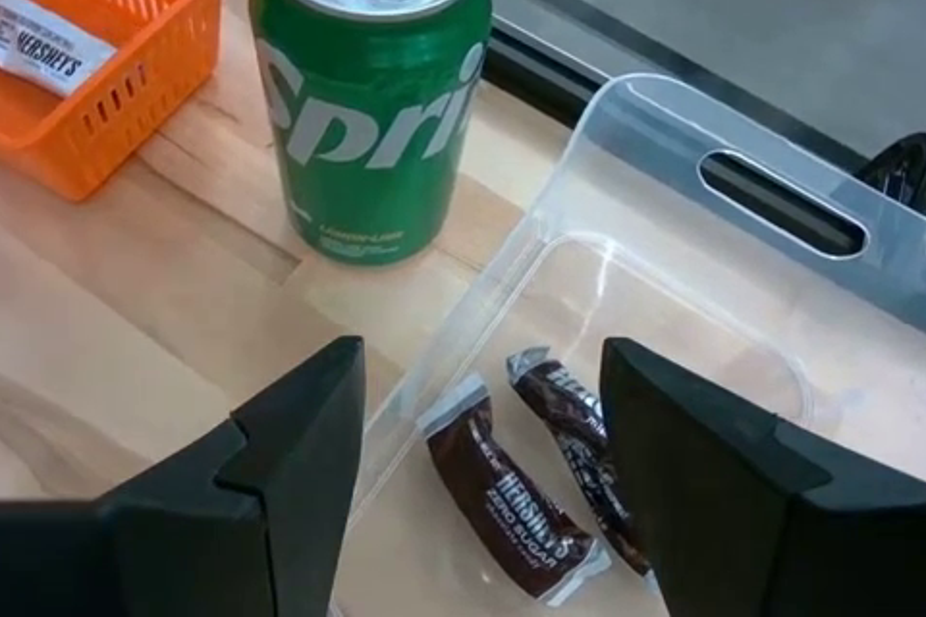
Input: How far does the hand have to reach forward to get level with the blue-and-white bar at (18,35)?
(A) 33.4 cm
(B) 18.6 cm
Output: (B) 18.6 cm
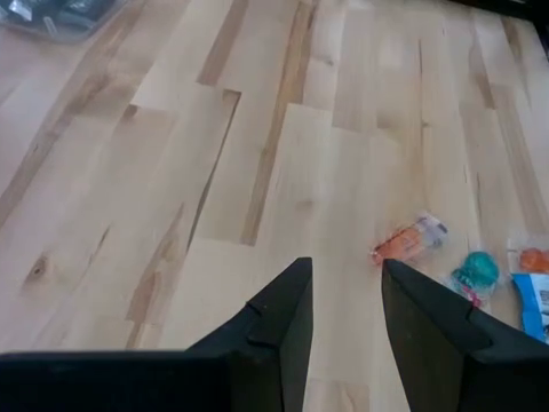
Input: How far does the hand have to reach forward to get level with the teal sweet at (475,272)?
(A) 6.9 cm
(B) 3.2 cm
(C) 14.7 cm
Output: (C) 14.7 cm
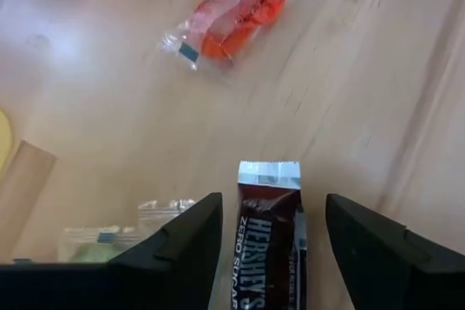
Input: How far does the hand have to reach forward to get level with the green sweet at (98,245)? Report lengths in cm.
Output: 0.9 cm
